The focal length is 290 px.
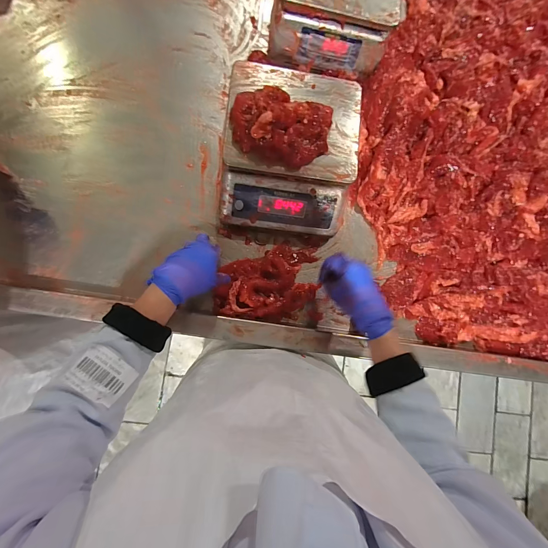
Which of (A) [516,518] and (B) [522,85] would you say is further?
(B) [522,85]

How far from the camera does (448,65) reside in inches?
23.46

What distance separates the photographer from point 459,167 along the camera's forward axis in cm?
57.3

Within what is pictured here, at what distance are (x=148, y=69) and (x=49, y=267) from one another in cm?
43.0

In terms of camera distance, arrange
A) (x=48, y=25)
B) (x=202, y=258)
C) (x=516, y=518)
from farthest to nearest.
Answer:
(x=48, y=25), (x=202, y=258), (x=516, y=518)

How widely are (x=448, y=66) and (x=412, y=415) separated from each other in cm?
66.8

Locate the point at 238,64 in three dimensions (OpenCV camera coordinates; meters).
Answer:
(-0.059, -0.346, 0.484)

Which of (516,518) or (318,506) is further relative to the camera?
(516,518)

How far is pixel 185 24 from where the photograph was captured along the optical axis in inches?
23.71

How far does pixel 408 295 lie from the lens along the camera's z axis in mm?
579

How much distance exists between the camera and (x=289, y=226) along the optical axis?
54.1 centimetres

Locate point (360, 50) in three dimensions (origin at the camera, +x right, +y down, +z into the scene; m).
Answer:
(0.170, -0.440, 0.576)

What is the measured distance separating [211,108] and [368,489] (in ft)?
2.096

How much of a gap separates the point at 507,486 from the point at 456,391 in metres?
0.522

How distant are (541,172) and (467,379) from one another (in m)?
1.208

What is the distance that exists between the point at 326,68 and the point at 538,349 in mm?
702

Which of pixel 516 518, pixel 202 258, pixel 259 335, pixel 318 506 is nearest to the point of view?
pixel 318 506

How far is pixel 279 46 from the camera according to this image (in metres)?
0.582

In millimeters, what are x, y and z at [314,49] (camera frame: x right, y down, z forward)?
(80, -443, 578)

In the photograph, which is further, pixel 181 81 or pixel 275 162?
pixel 181 81

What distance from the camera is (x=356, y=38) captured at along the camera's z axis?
1.832 ft

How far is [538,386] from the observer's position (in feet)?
4.734

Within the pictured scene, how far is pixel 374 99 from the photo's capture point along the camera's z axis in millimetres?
592
